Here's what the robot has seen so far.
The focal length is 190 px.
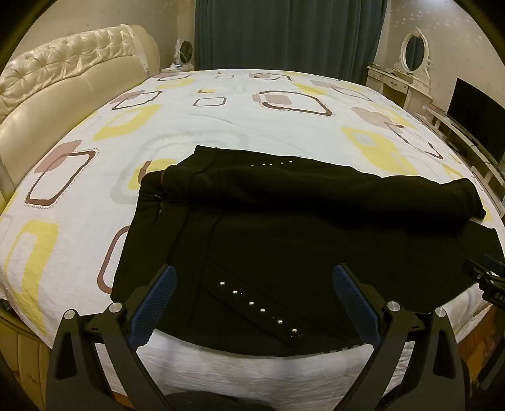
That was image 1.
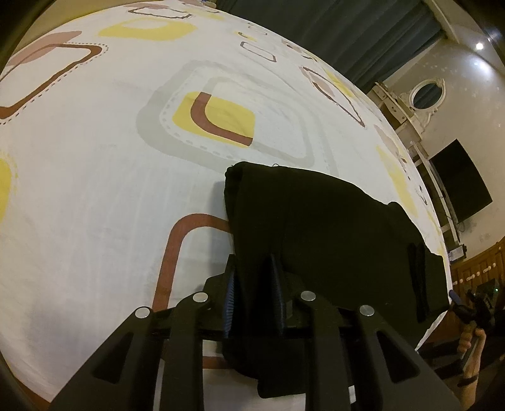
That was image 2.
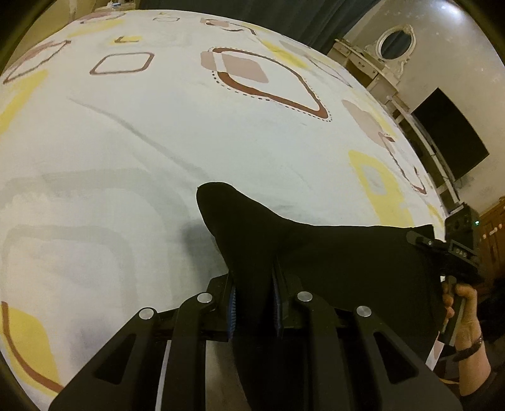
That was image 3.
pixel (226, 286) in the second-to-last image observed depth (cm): 8
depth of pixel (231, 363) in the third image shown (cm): 10
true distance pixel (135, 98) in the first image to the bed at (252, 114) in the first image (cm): 67
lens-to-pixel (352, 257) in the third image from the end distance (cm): 19
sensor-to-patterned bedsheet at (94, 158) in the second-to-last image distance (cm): 10
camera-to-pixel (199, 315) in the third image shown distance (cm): 7
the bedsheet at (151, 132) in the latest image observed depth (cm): 16
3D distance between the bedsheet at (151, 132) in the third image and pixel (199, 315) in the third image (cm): 17
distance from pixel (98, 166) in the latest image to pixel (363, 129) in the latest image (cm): 54
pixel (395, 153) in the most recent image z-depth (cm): 46
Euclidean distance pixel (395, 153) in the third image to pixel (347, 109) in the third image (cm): 21
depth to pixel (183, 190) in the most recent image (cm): 15
